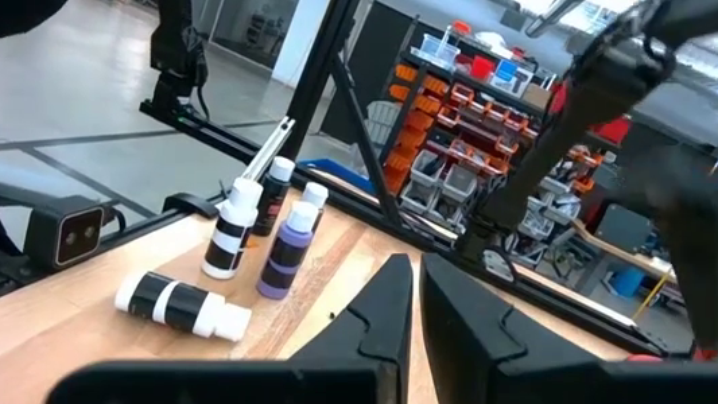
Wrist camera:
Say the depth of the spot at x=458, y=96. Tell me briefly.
92.0 inches from the camera.

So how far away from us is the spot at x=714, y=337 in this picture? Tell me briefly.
Approximately 9.4 inches.

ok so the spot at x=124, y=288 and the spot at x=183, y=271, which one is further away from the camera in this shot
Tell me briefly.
the spot at x=183, y=271

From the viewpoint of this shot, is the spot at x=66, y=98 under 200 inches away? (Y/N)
Y.

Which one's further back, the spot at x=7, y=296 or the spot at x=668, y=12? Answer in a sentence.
The spot at x=668, y=12 is more distant.

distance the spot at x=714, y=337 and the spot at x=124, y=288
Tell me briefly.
roughly 15.3 inches

